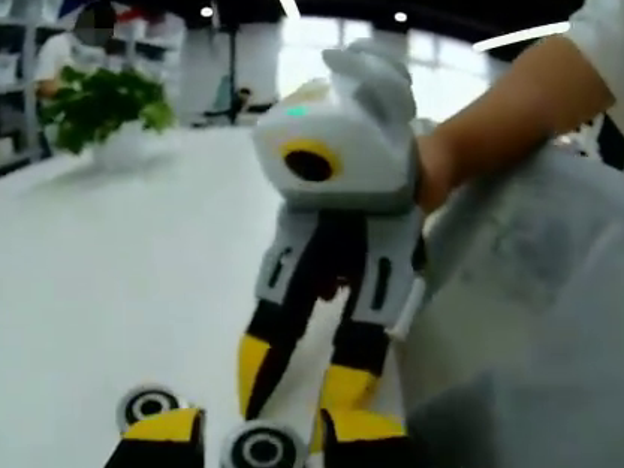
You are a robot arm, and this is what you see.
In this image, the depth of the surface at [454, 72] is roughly 4322mm.
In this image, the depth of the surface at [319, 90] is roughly 138mm.
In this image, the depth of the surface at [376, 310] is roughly 145mm.
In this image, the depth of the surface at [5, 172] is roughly 1603mm.
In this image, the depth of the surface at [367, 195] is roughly 153mm.
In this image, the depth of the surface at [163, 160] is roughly 810mm.
